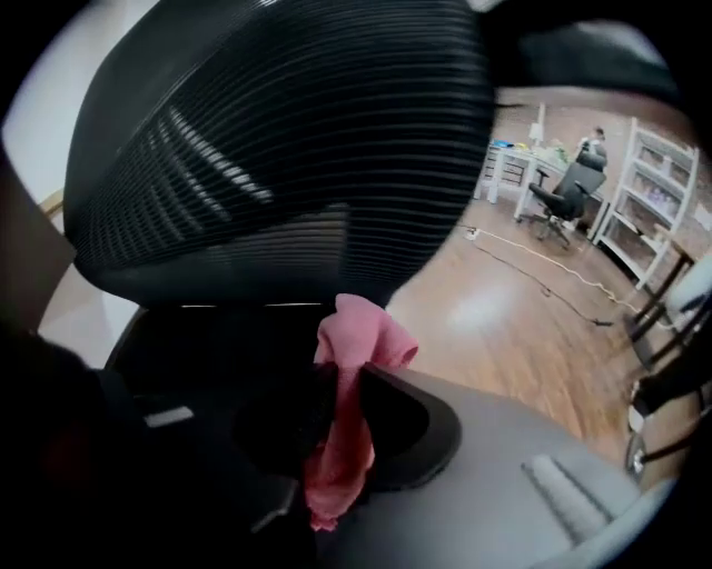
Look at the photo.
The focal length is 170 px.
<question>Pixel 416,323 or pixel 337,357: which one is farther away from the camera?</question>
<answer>Pixel 416,323 lies farther out.</answer>
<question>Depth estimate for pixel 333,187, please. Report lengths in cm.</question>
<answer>It's roughly 6.5 cm from the lens.</answer>
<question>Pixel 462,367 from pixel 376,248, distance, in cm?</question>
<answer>approx 64.3 cm</answer>
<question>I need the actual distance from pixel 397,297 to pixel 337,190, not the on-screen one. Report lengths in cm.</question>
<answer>They're about 74.5 cm apart.</answer>
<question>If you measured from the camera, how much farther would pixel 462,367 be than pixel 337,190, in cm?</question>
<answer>I'd say 42.9 cm.</answer>
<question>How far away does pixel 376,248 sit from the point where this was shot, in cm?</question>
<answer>9.3 cm from the camera.</answer>
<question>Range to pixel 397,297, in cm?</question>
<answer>Maybe 76.8 cm.</answer>
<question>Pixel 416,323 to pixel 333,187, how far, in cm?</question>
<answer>Just about 68.3 cm.</answer>
